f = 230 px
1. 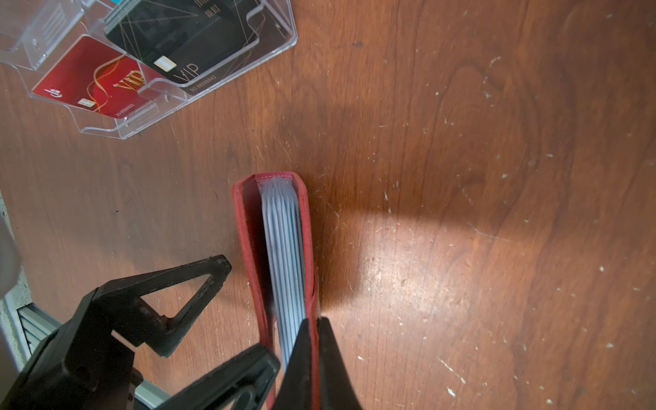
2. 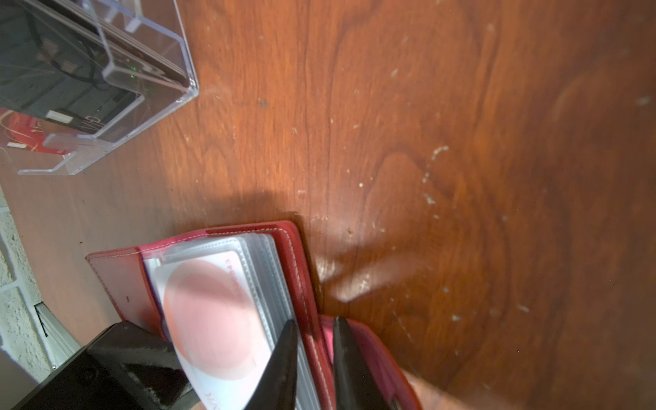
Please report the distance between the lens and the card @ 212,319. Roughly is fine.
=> 10cm, roughly.
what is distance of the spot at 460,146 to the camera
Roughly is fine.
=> Close to 6cm.
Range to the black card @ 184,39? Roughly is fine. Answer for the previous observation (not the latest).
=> 13cm or so.
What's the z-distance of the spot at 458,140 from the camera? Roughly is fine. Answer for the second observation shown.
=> About 6cm from the camera.
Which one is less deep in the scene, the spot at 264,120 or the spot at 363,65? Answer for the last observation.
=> The spot at 363,65 is the nearer one.
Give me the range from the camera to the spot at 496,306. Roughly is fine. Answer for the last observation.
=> Somewhere near 7cm.
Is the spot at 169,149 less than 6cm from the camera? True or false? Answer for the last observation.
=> False.
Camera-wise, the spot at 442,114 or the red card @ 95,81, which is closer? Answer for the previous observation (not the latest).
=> The spot at 442,114, it seems.
